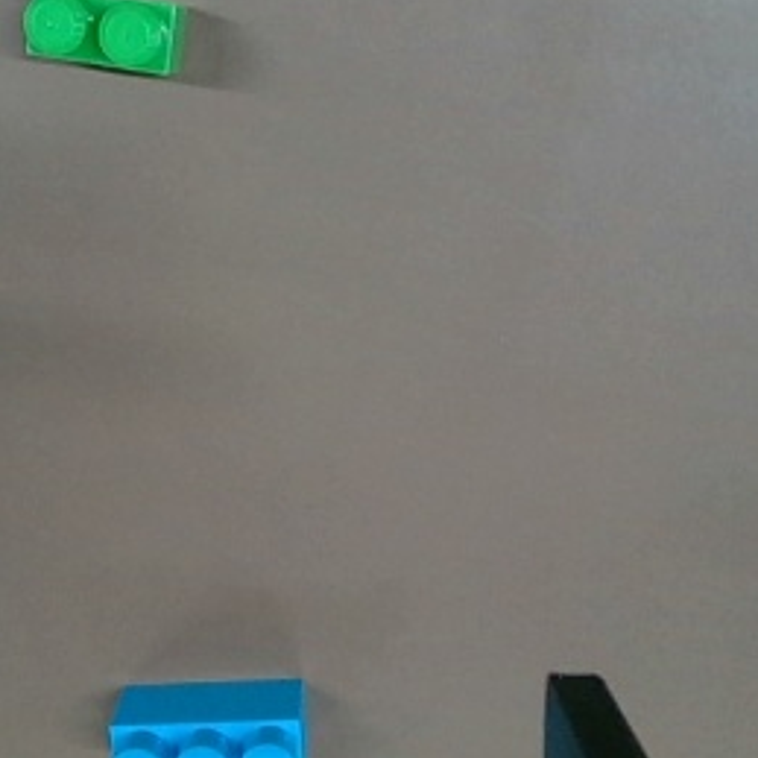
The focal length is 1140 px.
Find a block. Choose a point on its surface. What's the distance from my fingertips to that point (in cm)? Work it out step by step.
Where the fingertips would meet: at (215, 699), depth: about 16.4 cm
Block: at (203, 733), depth: about 55.1 cm
Ahead = object depth - fingertip depth = 55.1 - 16.4 = 38.7 cm
Right of the fingertips: about -3.0 cm
Down from the fingertips: about 16.3 cm
Distance = sqrt(ahead^2 + right^2 + down^2) = sqrt(38.7^2 + (-3.0)^2 + 16.3^2) = 42.1 cm
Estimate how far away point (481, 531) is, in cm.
56.3
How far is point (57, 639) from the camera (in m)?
0.586
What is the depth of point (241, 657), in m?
0.583
